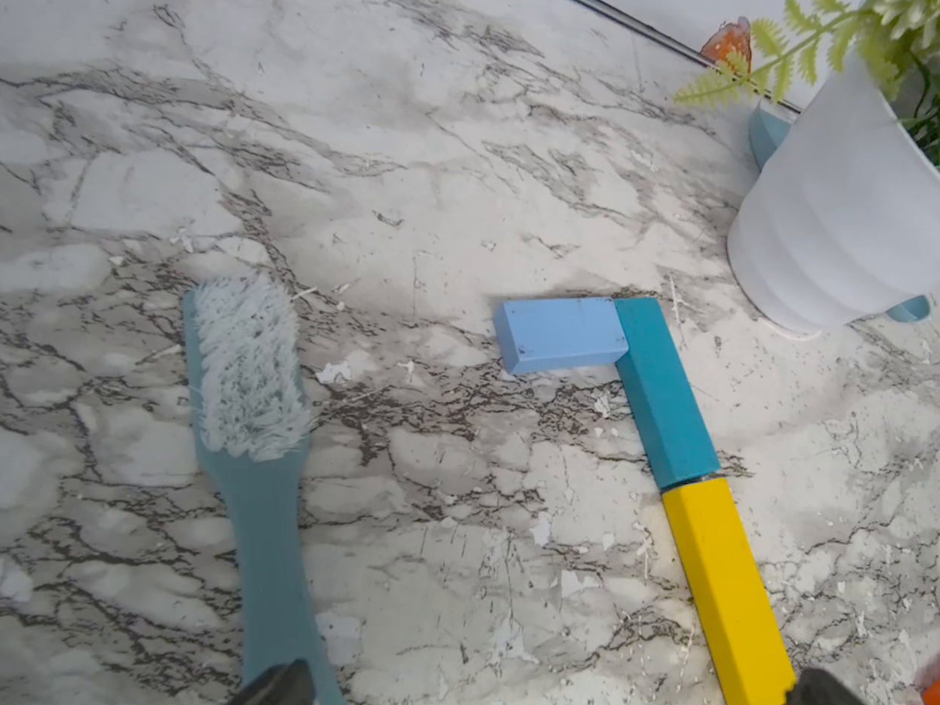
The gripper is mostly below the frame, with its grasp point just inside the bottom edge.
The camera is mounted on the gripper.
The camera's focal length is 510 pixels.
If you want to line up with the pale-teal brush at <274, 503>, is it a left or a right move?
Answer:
left
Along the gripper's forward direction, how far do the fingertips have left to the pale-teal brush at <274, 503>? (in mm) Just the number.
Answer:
74
